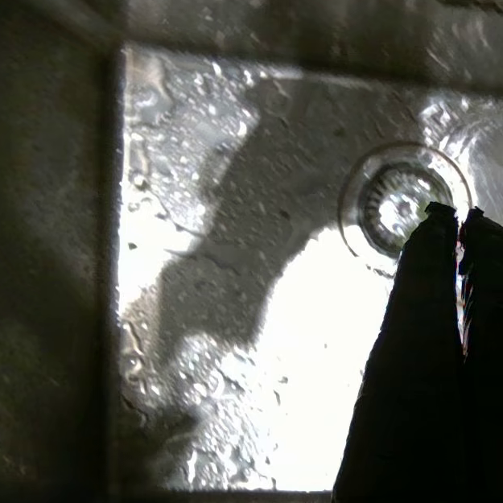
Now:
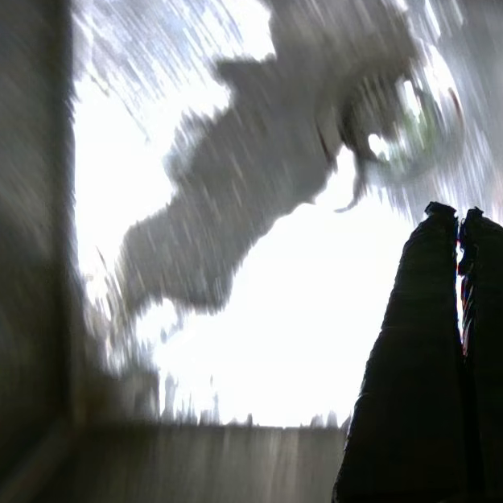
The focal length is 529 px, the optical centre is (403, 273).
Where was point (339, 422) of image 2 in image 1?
hidden
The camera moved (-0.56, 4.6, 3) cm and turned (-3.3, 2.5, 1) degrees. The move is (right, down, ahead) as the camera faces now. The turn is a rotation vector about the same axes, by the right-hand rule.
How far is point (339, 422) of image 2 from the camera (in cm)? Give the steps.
In image 1: hidden, so can't triangulate
Depth ≈ 48.8 cm
